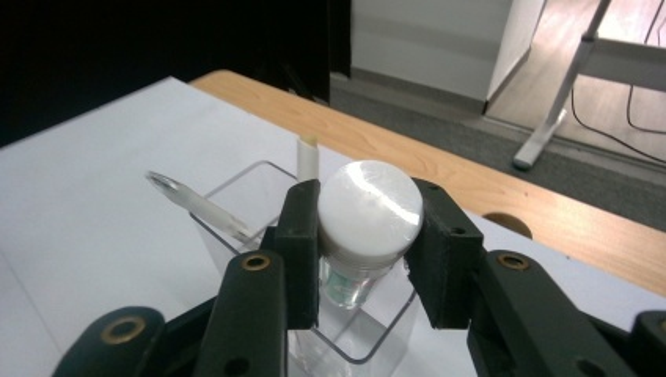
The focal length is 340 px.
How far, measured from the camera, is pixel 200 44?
110.2 cm

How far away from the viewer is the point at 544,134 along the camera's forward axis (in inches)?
54.73

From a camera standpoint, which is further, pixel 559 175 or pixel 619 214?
pixel 559 175

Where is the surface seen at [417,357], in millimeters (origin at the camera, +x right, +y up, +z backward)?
(57, -113, -227)

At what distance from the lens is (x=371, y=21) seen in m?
1.694

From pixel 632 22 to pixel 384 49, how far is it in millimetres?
1603

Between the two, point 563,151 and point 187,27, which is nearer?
point 187,27

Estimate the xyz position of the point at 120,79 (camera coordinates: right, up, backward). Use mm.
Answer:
(-564, 289, -901)

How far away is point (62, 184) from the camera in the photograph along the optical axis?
37.9cm

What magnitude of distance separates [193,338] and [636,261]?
37.4cm

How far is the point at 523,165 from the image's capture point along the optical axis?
50.24 inches

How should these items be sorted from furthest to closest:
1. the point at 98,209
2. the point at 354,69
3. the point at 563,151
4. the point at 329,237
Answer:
1. the point at 354,69
2. the point at 563,151
3. the point at 98,209
4. the point at 329,237

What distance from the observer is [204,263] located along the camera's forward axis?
0.961 ft

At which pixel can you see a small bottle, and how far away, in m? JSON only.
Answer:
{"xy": [369, 225], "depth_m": 0.086}

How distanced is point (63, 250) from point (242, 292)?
1.130 feet

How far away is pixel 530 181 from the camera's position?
1244 millimetres

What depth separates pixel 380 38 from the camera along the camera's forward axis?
1717 mm

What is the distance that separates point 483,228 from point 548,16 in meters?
3.013
